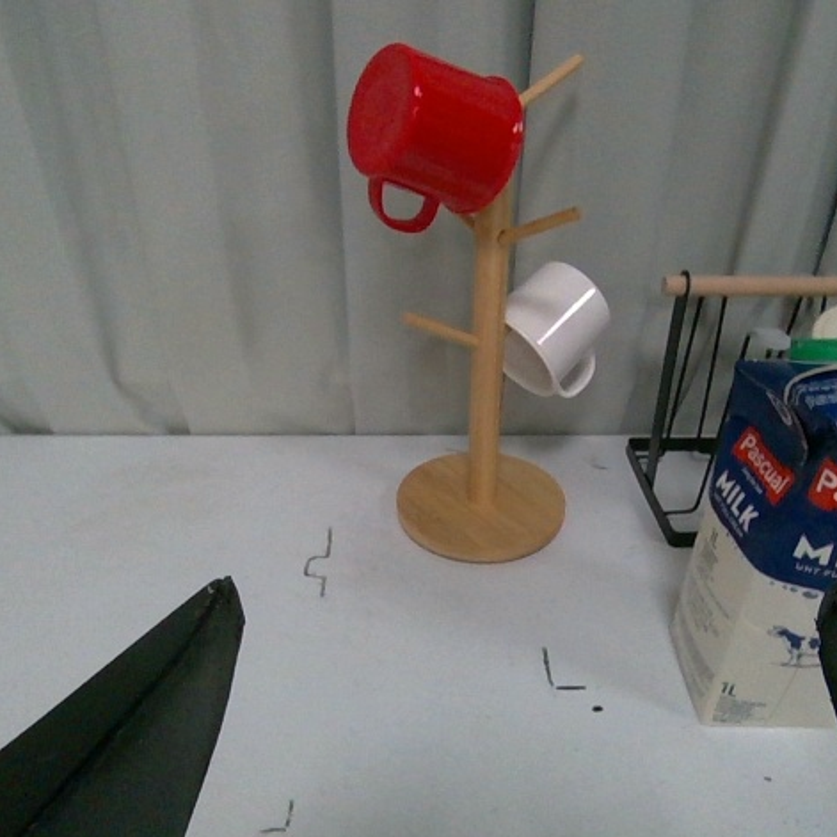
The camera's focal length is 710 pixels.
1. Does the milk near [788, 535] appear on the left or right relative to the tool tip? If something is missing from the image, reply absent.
right
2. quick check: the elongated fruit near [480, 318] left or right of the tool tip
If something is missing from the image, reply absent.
absent
